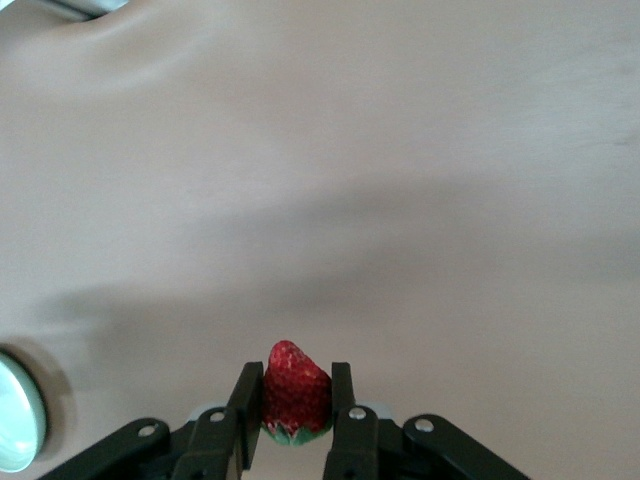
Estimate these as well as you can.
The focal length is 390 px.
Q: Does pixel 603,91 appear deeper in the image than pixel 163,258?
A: Nope.
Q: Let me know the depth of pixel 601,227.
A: Around 29 centimeters.
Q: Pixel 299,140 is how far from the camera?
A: Around 36 centimeters.
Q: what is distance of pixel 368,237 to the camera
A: Around 35 centimeters.
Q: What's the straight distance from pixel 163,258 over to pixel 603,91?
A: Around 43 centimeters.
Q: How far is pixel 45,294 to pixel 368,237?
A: Around 46 centimeters.
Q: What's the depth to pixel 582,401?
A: Around 32 centimeters.
